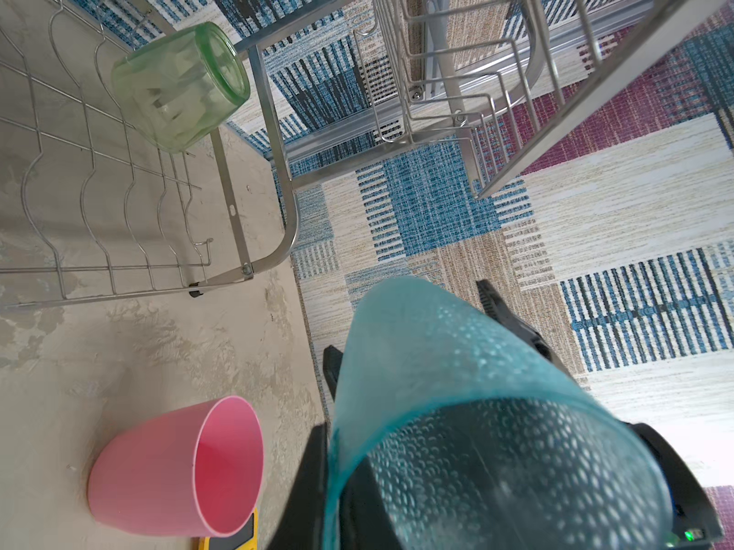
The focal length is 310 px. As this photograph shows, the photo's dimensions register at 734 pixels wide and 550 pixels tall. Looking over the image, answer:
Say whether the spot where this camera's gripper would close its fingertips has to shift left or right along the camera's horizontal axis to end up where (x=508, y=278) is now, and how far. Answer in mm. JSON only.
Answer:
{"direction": "right", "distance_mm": 284}

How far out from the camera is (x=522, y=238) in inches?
24.96

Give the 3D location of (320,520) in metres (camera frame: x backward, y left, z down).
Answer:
(-0.061, 0.009, 0.045)

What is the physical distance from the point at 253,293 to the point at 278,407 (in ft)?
0.56

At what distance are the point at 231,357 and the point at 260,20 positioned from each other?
432mm

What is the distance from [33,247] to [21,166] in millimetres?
59

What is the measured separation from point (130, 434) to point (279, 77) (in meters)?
0.52

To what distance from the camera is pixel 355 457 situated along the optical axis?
6.9cm

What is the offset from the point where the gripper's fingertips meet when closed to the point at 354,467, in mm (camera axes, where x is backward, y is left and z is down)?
(26, -8, -9)

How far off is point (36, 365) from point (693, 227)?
880 mm

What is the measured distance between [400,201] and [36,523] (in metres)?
0.65

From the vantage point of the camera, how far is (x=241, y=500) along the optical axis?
22.4cm

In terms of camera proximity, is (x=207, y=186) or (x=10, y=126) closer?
(x=10, y=126)

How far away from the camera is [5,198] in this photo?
185 mm

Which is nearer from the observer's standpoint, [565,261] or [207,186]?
[207,186]

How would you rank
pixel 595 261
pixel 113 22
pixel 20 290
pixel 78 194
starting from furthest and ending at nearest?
pixel 595 261 > pixel 113 22 > pixel 78 194 > pixel 20 290

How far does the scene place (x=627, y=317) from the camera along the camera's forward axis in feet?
1.97

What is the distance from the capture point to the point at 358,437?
0.07m

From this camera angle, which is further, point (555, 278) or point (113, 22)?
point (555, 278)

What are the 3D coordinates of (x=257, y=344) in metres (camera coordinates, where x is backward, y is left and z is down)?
(-0.456, 0.169, 0.099)

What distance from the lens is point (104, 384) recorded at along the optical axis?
0.738 ft

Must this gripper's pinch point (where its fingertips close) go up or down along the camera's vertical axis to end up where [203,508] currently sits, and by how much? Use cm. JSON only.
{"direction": "down", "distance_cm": 11.4}

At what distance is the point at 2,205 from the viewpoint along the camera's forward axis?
182 millimetres

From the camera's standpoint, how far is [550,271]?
624 millimetres

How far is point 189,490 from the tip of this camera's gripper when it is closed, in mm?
140

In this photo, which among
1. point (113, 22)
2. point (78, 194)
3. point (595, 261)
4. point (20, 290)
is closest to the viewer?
point (20, 290)

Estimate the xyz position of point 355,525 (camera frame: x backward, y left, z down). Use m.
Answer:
(-0.061, 0.003, 0.045)
